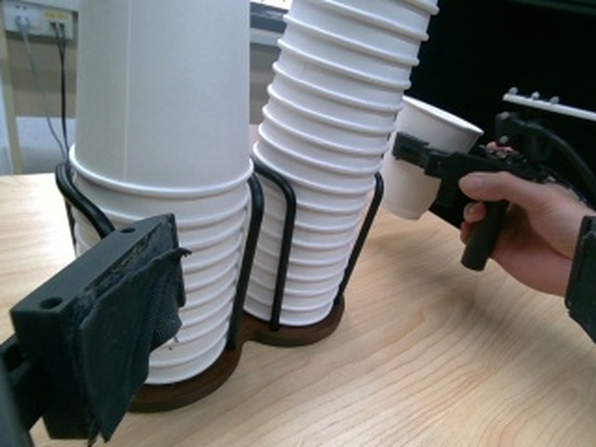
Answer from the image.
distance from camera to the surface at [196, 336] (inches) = 9.3
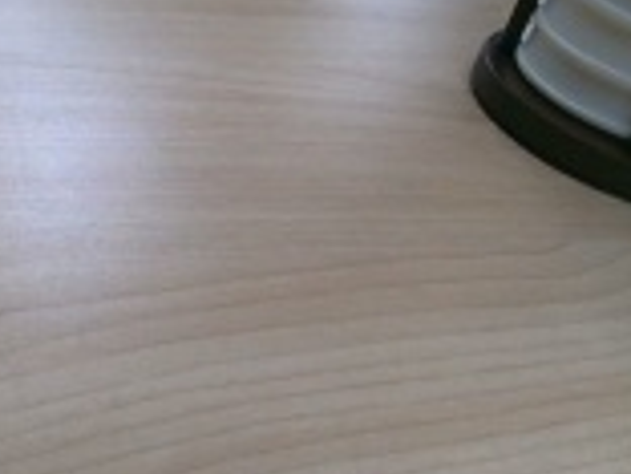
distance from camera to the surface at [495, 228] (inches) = 10.1
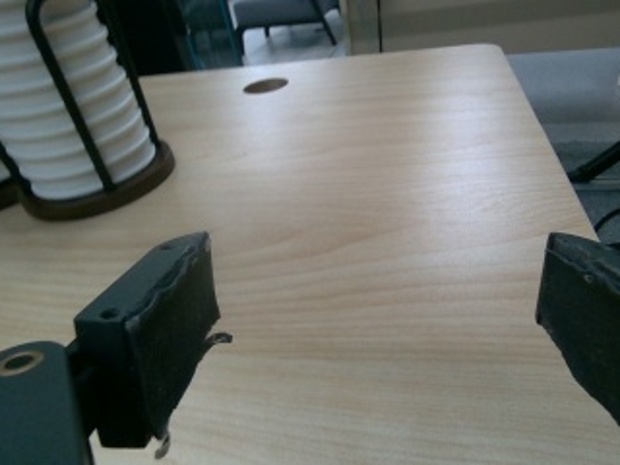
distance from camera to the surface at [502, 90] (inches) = 13.6
